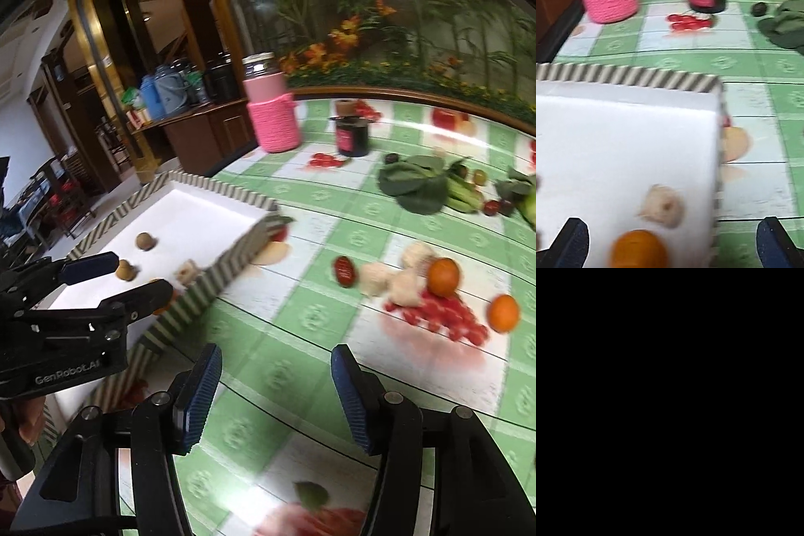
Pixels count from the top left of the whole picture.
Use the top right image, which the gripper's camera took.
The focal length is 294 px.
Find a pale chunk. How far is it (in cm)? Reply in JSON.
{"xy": [663, 207], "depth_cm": 16.6}
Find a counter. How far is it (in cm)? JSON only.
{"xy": [781, 99], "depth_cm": 25.7}
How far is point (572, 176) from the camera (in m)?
0.208
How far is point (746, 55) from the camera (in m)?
0.304
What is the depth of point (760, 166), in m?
0.212
